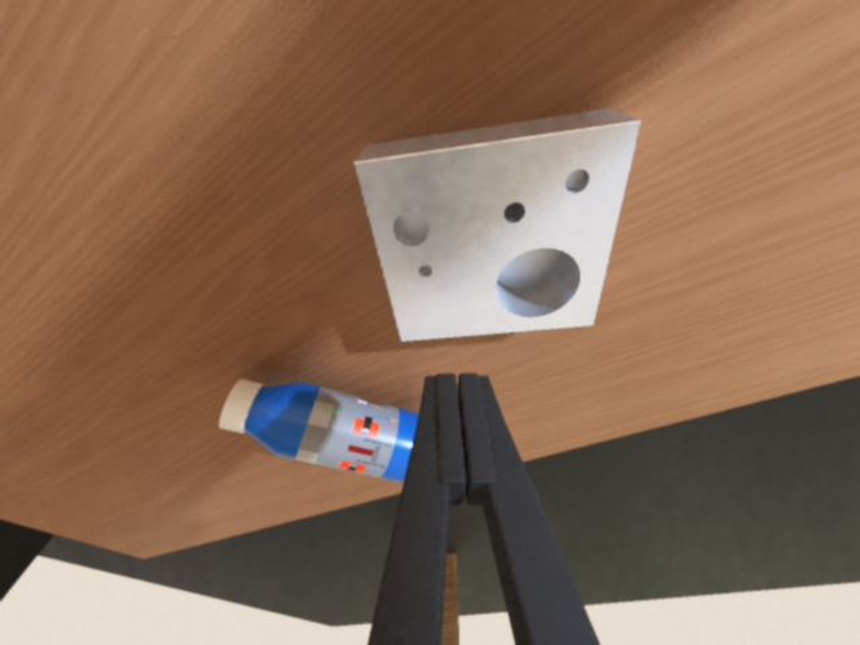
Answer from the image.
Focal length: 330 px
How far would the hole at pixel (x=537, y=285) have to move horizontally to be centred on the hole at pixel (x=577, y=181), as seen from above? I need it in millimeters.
about 42mm
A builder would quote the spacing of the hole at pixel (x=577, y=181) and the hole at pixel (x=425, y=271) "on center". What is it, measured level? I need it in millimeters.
about 62mm
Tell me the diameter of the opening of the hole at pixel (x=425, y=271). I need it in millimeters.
about 6mm
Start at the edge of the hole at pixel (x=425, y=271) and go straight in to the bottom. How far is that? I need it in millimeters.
about 4mm
